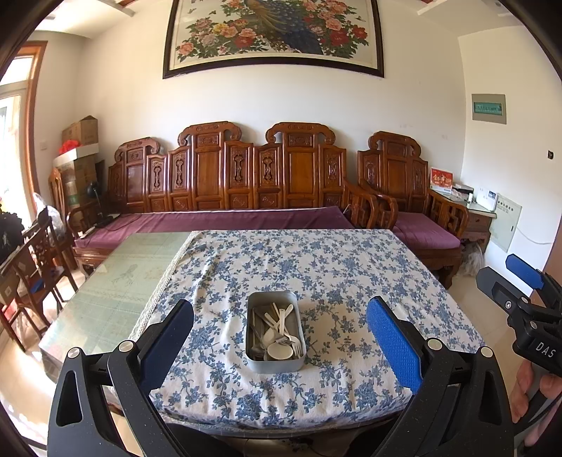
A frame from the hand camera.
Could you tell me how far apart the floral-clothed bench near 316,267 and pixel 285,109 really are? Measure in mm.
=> 1269mm
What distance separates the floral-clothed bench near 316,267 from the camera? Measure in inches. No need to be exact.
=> Depth: 29in.
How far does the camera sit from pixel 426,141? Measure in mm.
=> 1458mm or so.
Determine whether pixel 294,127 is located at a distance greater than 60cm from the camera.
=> Yes.
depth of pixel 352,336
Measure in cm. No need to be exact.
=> It's about 47cm away.
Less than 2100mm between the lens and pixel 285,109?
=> Yes.
